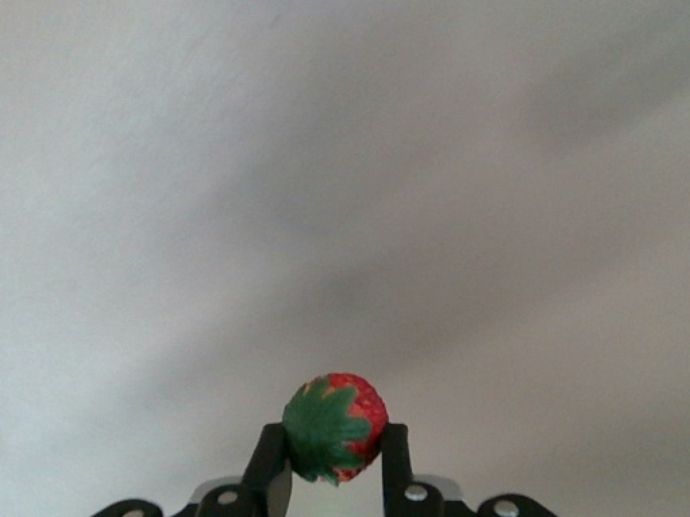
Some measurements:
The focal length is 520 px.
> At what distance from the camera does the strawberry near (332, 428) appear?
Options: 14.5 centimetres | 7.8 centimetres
14.5 centimetres
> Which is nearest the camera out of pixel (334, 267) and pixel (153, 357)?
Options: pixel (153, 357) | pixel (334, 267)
pixel (334, 267)
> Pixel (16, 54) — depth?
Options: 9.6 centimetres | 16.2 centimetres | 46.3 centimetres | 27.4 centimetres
27.4 centimetres
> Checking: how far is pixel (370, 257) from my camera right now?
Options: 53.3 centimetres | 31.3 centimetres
31.3 centimetres
